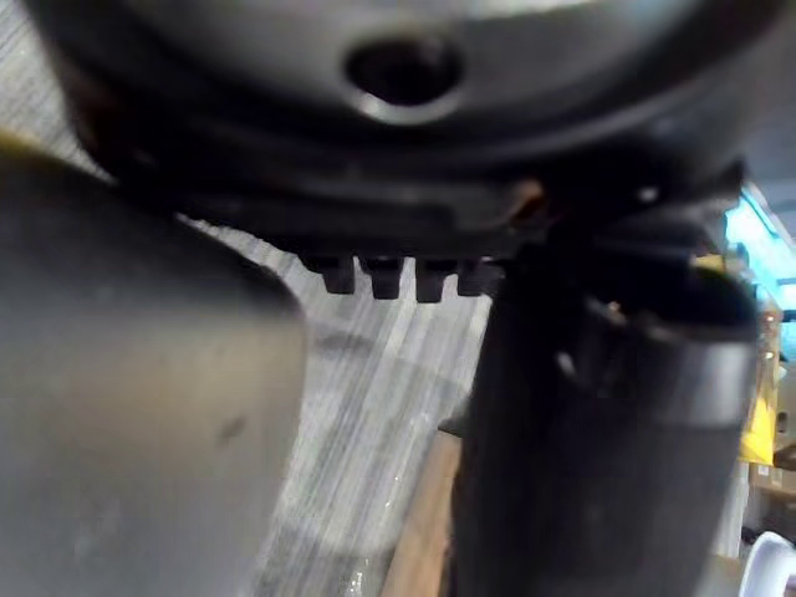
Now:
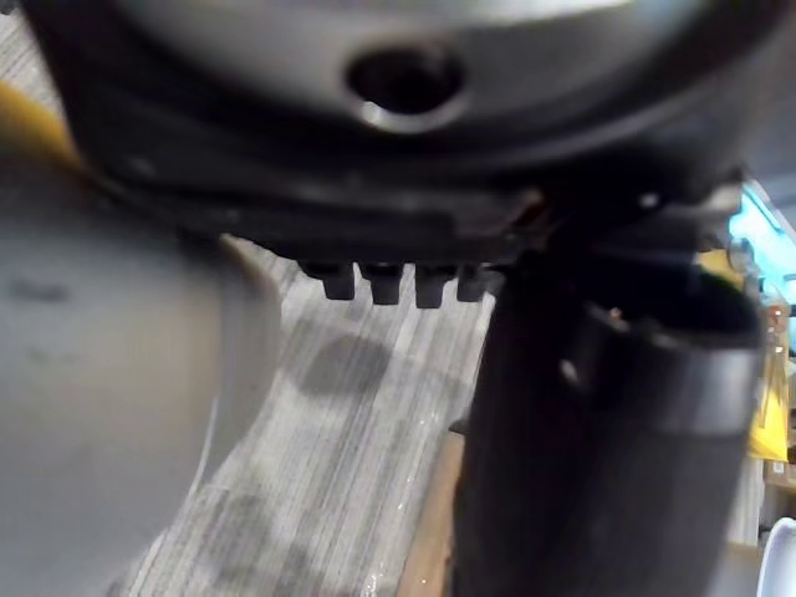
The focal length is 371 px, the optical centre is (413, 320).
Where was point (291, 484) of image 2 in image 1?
hidden
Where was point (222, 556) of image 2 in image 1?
hidden
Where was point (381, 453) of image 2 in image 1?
[369, 452]
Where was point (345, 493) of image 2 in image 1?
[332, 491]
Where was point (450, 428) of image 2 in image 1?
[440, 428]
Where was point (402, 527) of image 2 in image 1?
[388, 526]
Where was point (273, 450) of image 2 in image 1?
hidden
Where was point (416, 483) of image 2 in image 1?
[403, 482]
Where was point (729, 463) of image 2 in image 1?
on the gripper
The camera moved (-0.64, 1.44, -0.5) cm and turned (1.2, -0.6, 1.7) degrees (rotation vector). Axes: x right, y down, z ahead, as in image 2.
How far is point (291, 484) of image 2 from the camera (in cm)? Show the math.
In image 1: hidden, so can't triangulate
Estimated depth ≈ 62.9 cm
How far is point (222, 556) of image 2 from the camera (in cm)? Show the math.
In image 1: hidden, so can't triangulate
Estimated depth ≈ 57.4 cm
